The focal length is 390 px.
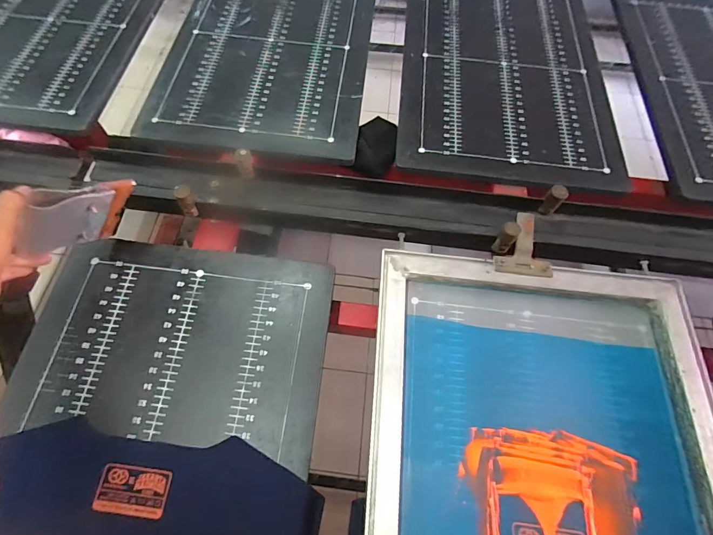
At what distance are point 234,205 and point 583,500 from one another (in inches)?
23.69

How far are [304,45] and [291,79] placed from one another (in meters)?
0.10

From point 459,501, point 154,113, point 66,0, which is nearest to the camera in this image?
point 459,501

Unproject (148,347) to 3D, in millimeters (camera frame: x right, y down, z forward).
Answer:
(-279, 105, 508)

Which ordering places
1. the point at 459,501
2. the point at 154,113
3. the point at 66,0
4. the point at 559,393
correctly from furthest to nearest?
the point at 66,0 > the point at 154,113 > the point at 559,393 > the point at 459,501

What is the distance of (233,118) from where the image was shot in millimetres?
671

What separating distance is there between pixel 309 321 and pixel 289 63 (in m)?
0.52

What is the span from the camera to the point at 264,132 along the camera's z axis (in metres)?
0.66

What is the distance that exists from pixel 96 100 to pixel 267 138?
33.1 cm

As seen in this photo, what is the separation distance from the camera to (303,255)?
1.48 meters

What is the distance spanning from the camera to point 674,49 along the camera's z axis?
785 millimetres

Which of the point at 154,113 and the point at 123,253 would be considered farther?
the point at 154,113

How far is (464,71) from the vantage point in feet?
2.45

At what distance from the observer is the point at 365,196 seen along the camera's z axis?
0.62 meters

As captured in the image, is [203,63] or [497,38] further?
[497,38]

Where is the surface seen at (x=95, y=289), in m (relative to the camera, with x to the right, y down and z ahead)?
(-0.373, 0.030, 0.535)

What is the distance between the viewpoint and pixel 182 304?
53.5 centimetres

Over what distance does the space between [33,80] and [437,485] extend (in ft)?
3.13

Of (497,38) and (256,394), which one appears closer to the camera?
(256,394)

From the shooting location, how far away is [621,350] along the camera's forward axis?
1.784 feet

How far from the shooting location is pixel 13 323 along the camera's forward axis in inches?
26.46

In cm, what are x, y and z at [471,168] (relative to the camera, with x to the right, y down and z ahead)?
(19.3, -16.9, 65.4)

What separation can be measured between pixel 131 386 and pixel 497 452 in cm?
46.3
